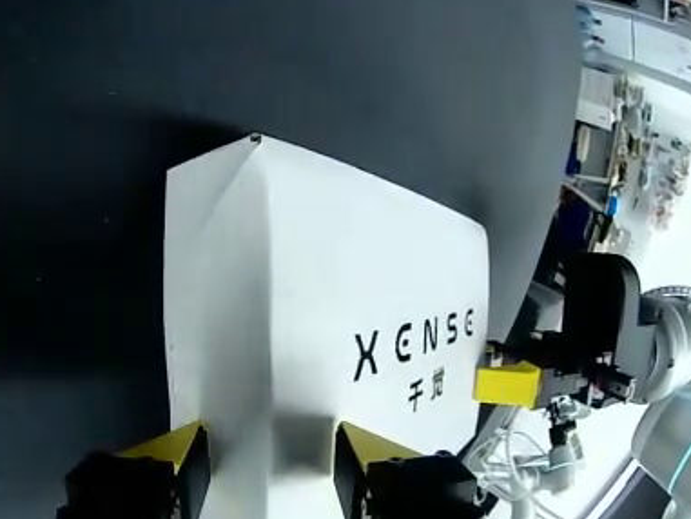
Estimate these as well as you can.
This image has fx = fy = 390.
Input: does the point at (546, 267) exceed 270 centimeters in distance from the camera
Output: Yes.
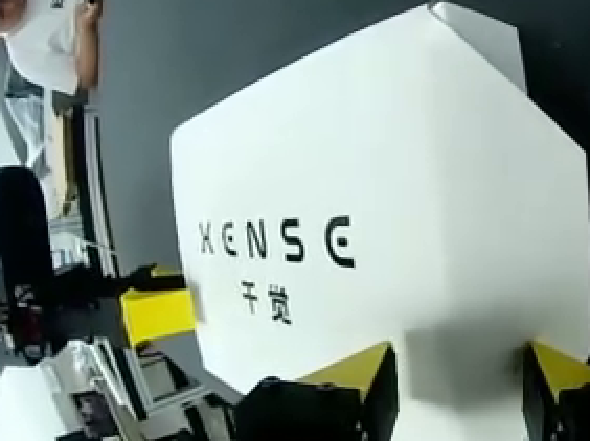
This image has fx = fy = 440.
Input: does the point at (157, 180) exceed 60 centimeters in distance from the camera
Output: No.
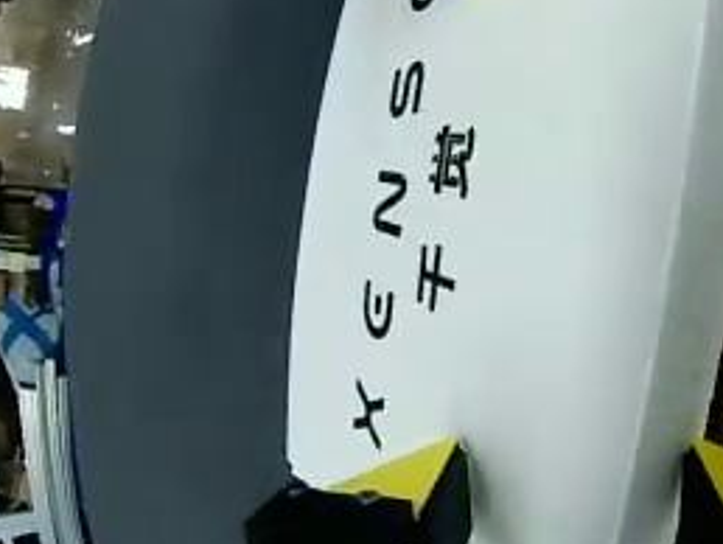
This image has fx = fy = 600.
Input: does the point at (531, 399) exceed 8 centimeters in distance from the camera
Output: Yes.
